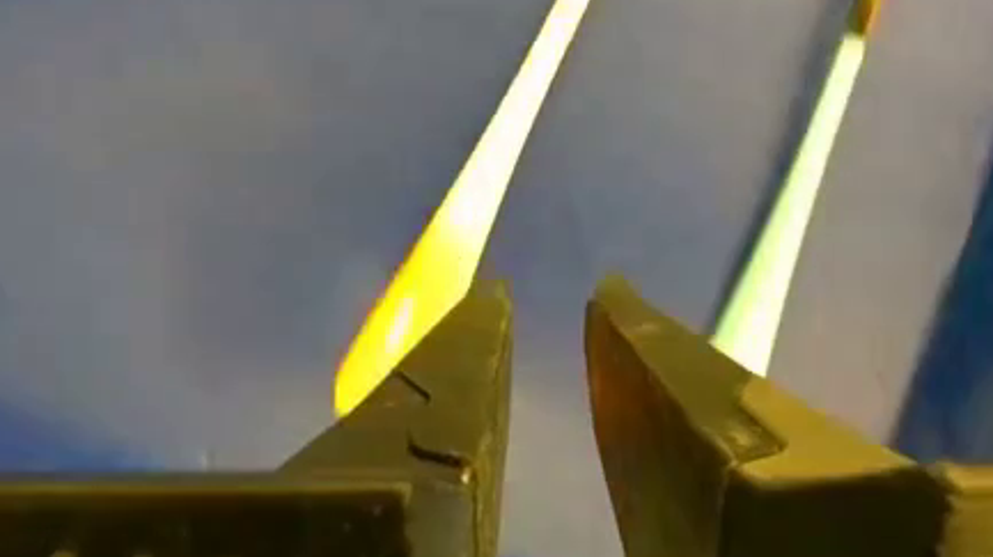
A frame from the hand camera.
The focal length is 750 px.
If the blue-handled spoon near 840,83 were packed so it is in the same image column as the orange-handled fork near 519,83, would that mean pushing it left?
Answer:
yes
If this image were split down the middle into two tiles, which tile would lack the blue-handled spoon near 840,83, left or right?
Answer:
left
